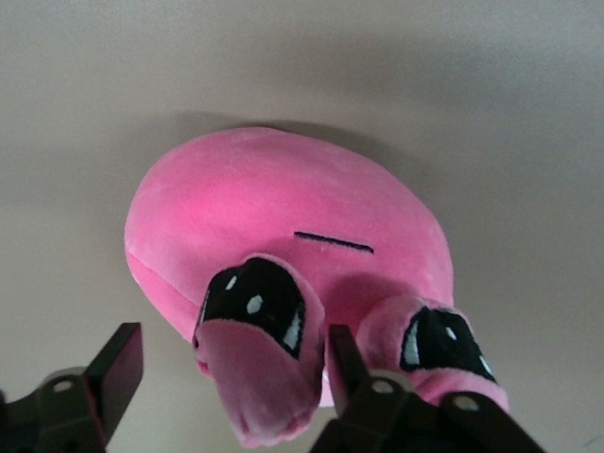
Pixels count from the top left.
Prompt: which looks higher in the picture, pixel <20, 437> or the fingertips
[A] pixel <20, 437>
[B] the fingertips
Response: B

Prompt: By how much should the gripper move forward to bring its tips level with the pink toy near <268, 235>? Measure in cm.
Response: 1.5 cm

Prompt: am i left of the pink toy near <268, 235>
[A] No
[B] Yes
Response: B

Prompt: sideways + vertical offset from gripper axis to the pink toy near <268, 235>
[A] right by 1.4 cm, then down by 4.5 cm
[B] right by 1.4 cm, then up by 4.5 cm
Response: B

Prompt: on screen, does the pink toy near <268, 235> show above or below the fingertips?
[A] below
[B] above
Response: B

